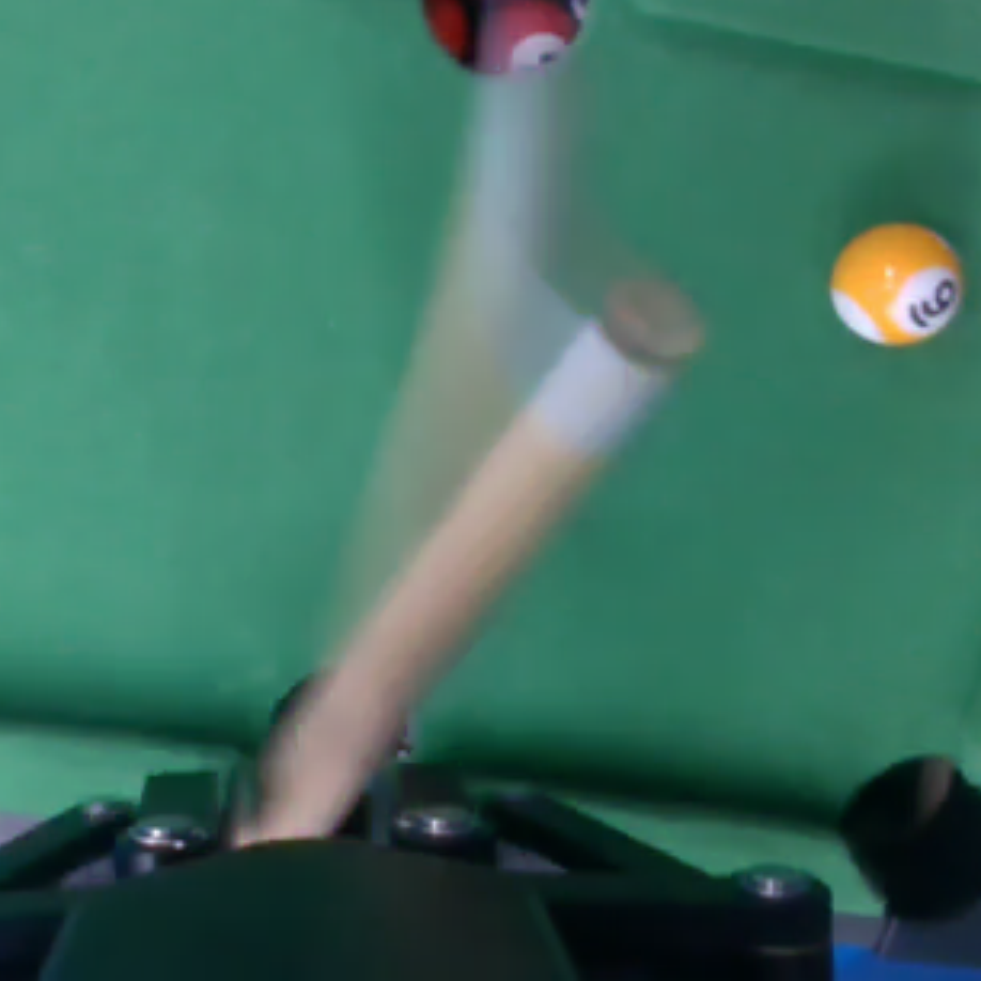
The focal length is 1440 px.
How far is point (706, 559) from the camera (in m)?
0.34
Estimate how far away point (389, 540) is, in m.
0.33
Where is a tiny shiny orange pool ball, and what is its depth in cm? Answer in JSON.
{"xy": [902, 264], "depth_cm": 29.7}
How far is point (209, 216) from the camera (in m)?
0.30
